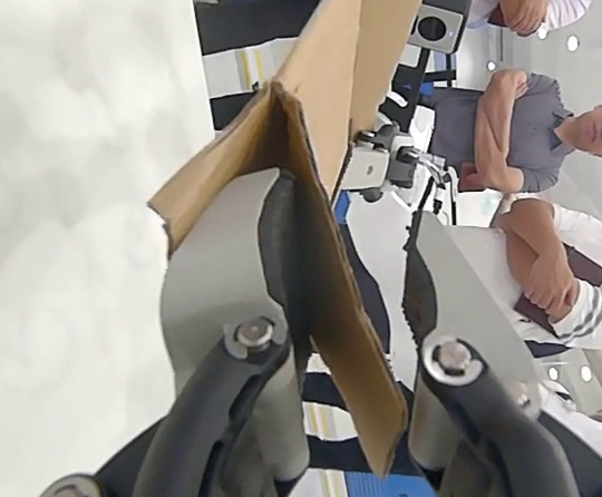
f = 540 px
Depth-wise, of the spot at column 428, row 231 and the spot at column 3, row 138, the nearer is the spot at column 428, row 231.
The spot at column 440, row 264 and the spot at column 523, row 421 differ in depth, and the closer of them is the spot at column 523, row 421.
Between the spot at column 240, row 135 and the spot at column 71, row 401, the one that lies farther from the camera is the spot at column 71, row 401.
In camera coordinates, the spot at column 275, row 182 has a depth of 120 millimeters.
